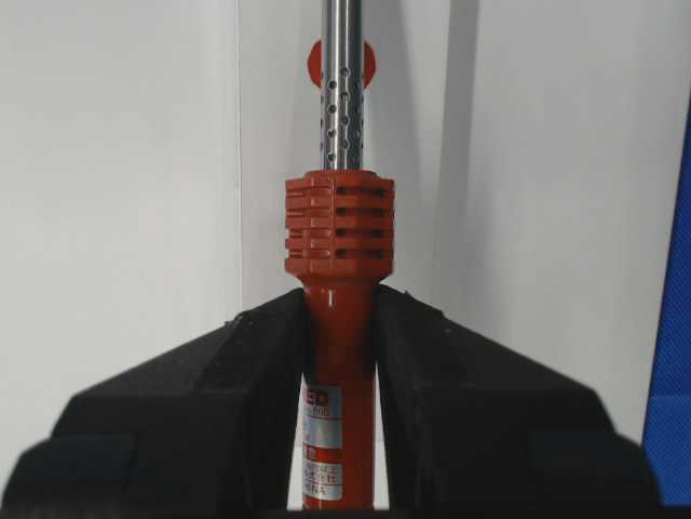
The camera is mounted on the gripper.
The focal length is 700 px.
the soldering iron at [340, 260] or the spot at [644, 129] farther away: spot at [644, 129]
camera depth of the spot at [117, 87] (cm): 20.3
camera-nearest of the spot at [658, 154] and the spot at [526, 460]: spot at [526, 460]
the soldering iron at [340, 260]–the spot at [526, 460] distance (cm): 7.8
